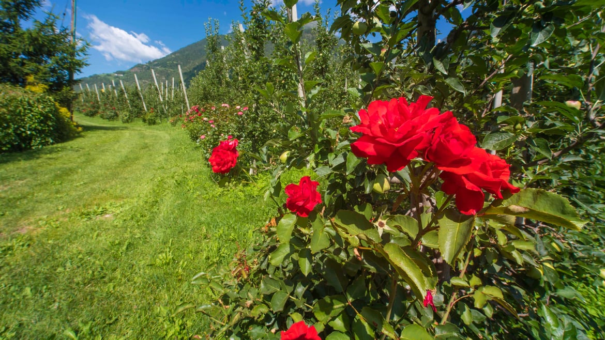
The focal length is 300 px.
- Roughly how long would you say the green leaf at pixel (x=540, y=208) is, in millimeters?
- 92mm.
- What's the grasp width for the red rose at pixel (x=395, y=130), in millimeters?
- 91mm.
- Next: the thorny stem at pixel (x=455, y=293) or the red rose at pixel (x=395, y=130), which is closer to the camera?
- The red rose.
